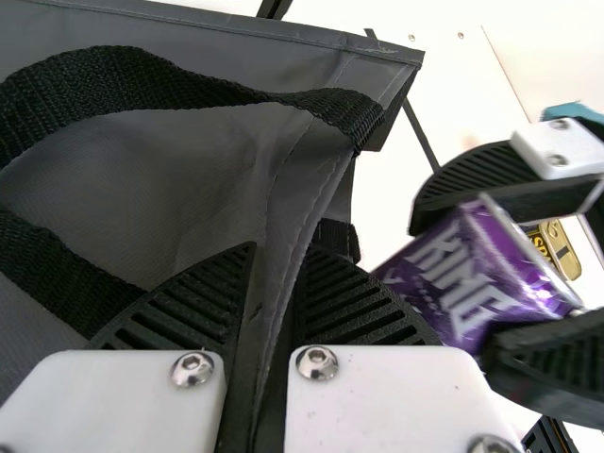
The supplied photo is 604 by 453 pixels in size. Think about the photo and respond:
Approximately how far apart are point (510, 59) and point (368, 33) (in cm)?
32.5

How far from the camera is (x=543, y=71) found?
2.146 feet

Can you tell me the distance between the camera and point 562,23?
2.000 feet

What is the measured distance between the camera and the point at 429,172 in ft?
1.740

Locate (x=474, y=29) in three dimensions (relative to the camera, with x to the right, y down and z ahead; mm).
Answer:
(331, -367, 701)

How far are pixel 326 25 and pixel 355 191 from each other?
240 mm

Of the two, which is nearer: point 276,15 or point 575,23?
point 276,15

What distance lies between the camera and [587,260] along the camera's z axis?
2.137 feet

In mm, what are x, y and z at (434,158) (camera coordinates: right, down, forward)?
(196, -93, 544)

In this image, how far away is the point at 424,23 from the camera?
0.617 meters

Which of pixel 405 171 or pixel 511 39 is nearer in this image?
pixel 405 171

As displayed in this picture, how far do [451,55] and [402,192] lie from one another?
1.049 ft

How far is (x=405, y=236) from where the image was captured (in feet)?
1.554

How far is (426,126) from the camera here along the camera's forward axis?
0.555 m

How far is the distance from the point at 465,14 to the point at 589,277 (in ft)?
1.693

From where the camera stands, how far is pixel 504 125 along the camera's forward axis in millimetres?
654

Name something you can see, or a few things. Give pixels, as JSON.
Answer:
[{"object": "black strap handle", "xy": [170, 80]}]
